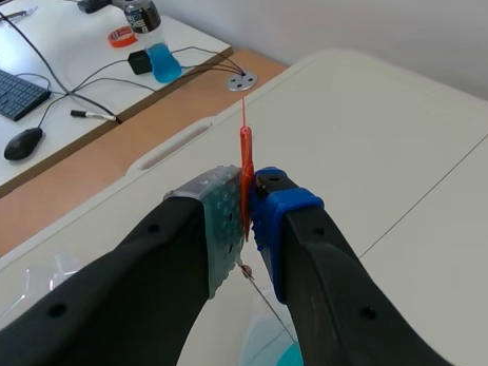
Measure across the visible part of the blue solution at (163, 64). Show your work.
Physical size ≈ 9.1 cm
Endpoints: (154, 45), (172, 81)
Size in pixels = √((172 − 154)² + (81 − 45)²) = 40 px
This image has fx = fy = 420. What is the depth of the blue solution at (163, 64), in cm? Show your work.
Distance from the camera = focal length × physical size ÷ size in pixels = 420 × 9.1 ÷ 40 = 95.5 cm
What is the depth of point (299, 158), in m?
0.445
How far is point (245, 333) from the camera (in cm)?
32.6
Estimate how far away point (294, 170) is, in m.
0.434
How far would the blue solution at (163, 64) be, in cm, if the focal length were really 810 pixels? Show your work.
Distance from the camera = focal length × physical size ÷ size in pixels = 810 × 9.1 ÷ 40 = 184.3 cm
